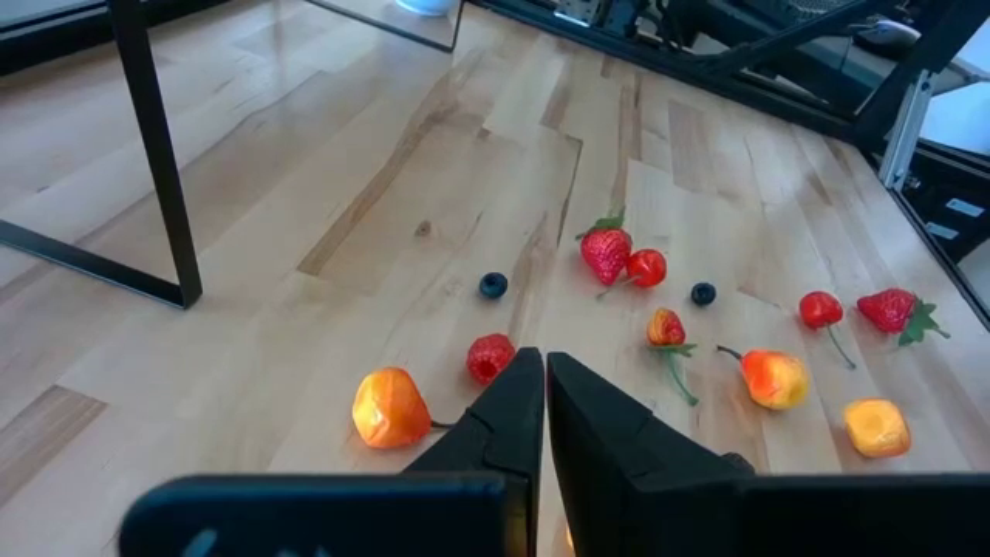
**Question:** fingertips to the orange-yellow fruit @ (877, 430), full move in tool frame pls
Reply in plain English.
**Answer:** 19.4 centimetres to the right, 11.1 centimetres down and 12.9 centimetres forward from the fingertips.

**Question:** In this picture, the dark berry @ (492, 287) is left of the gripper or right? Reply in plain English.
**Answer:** For the dark berry @ (492, 287), it's left.

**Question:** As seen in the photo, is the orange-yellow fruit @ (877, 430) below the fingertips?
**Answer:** Yes.

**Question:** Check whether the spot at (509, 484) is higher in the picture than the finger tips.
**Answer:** No.

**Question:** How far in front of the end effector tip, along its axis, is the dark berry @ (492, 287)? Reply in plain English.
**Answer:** 17.7 centimetres or so.

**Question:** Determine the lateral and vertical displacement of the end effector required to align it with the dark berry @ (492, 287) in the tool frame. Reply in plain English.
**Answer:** In gripper coordinates, pointing the fingers straight at the dark berry @ (492, 287) calls for a shift of 1.5 centimetres to the left and 4.6 centimetres down.

